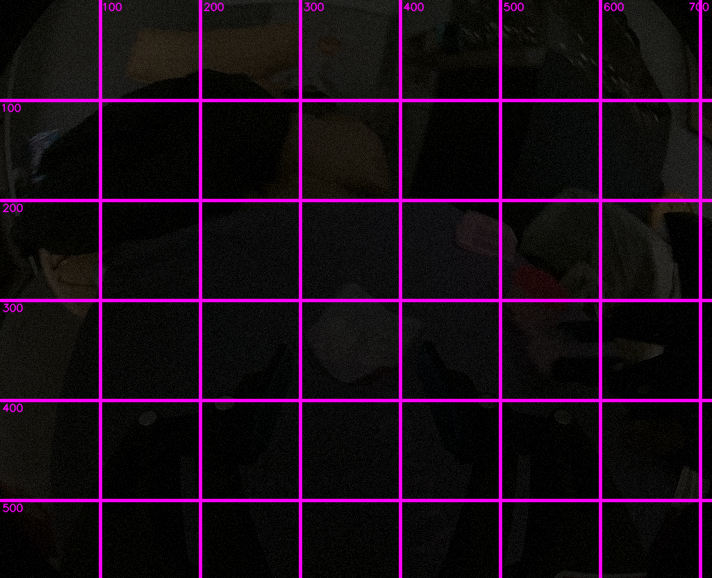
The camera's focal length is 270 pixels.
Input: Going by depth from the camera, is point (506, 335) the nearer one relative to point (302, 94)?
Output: yes
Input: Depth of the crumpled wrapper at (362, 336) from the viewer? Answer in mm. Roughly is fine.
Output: Maybe 196 millimeters.
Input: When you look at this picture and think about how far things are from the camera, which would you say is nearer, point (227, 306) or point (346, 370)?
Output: Pretty sure it's point (346, 370).
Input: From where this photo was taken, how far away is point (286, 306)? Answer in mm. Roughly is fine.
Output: The depth is 217 millimeters.
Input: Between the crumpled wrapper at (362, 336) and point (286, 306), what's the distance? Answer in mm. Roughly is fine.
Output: Just about 68 millimeters.
